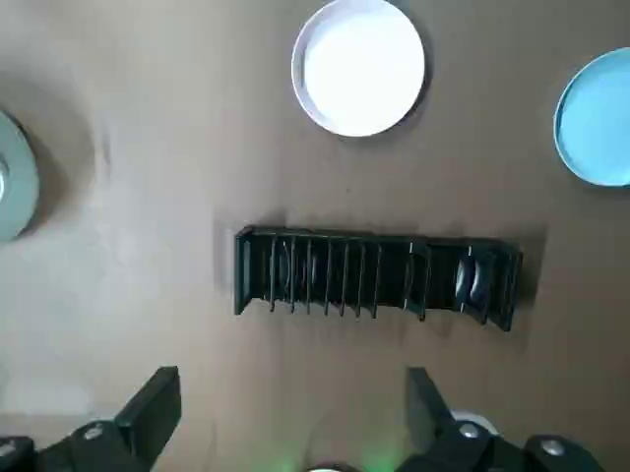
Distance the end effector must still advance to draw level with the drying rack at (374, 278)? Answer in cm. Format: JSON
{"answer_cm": 41.1}

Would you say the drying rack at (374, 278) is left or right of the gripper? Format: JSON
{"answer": "right"}

